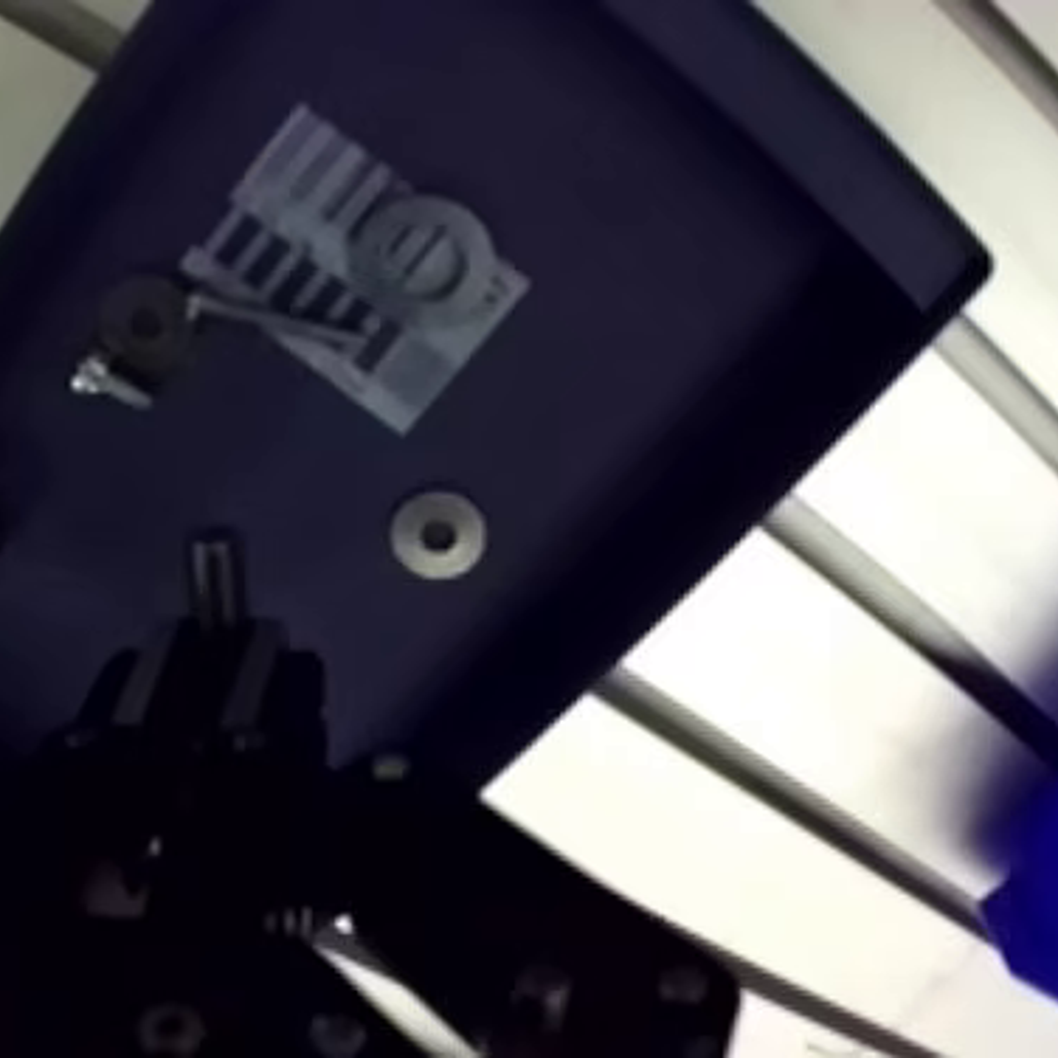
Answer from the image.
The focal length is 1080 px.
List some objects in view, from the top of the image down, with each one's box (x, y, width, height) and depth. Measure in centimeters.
- small metal ring: [349, 197, 149, 132], 18.1 cm
- small metal ring: [98, 276, 93, 93], 18.4 cm
- metal washer: [391, 490, 96, 92], 20.3 cm

